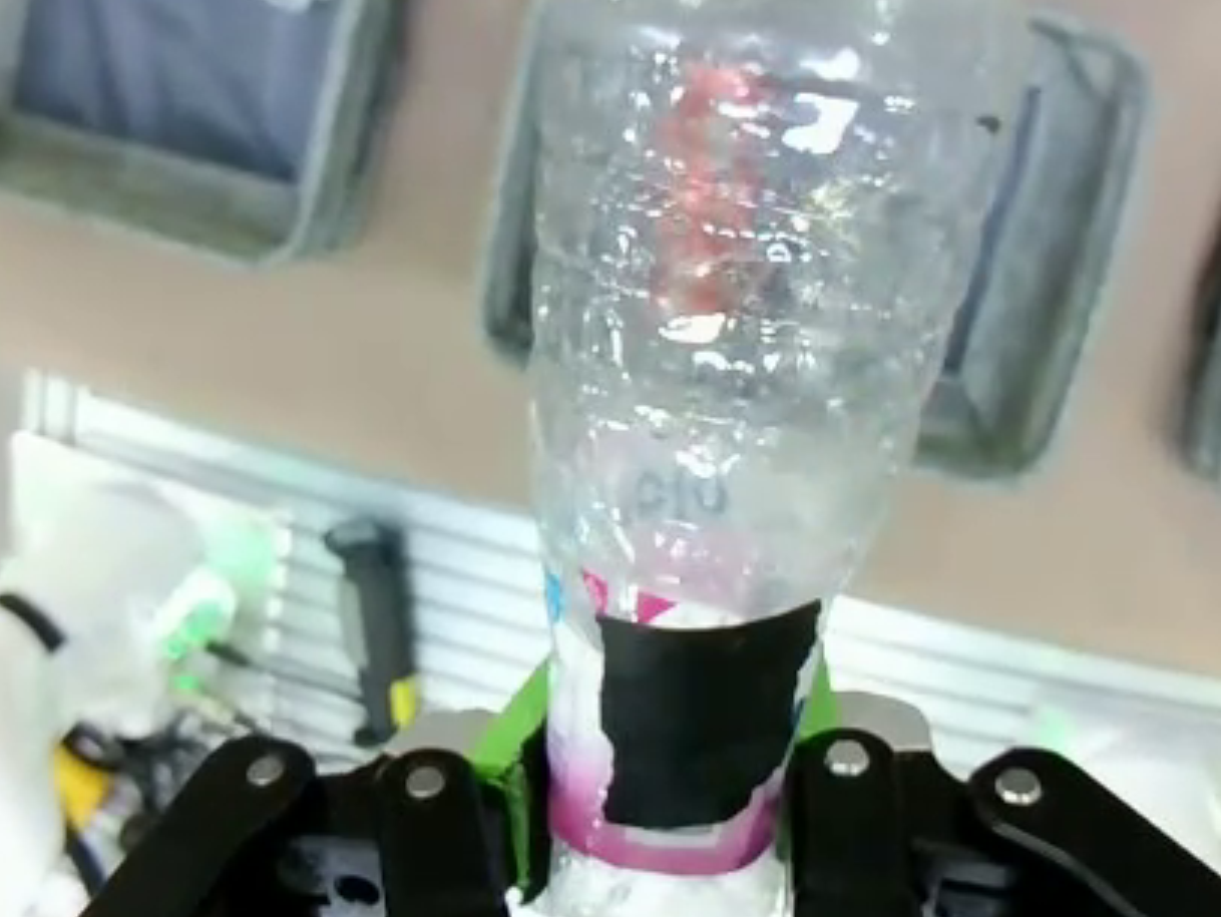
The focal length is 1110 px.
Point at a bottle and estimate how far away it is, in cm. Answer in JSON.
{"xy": [777, 34], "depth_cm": 8.2}
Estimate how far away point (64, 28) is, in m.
0.583
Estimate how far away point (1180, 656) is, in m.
0.588
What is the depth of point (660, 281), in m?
0.091
